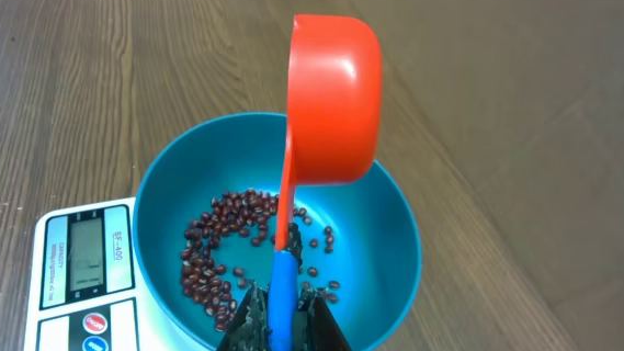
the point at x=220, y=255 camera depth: 24.3cm
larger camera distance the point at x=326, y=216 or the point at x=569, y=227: the point at x=569, y=227
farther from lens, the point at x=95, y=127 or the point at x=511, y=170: the point at x=511, y=170
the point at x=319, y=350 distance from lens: 6.1cm
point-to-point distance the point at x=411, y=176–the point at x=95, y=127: 33.8cm
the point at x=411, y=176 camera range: 42.4cm
